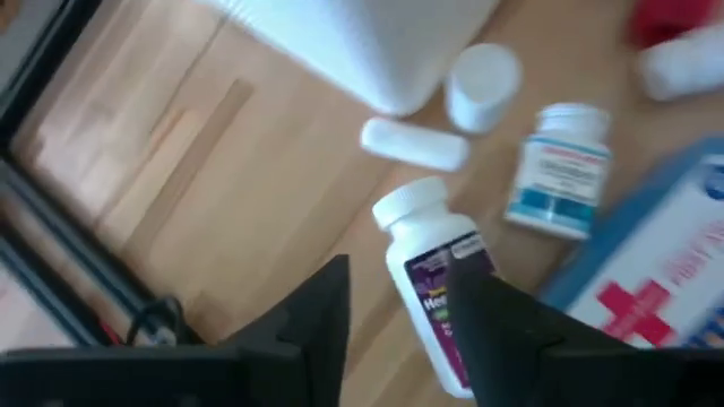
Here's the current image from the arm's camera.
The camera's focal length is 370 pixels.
Operator: Give a pixel on the small white cup, and its distance along the optical axis in metres. Don't guess: give absent if it isn't shown.
Robot: (484, 84), 0.21 metres
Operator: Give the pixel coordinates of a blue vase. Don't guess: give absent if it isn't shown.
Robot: absent
Operator: Locate the purple-labelled pill bottle and estimate the distance from the camera (metres). Don't guess: give absent if it isn't shown.
Robot: (436, 282), 0.21 metres
